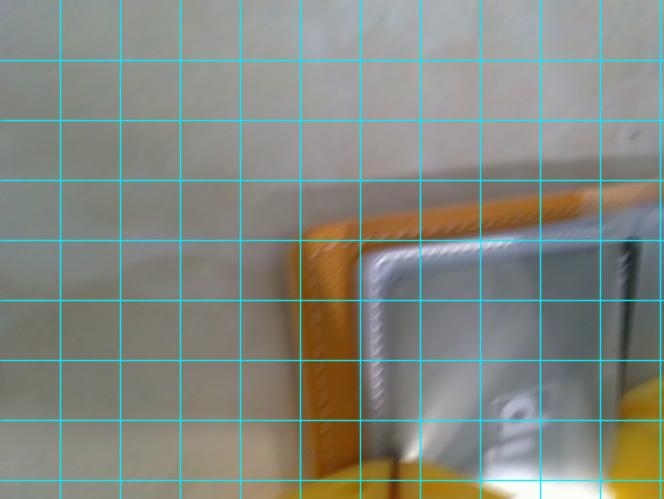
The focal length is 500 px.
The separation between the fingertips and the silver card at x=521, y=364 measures 3 cm.
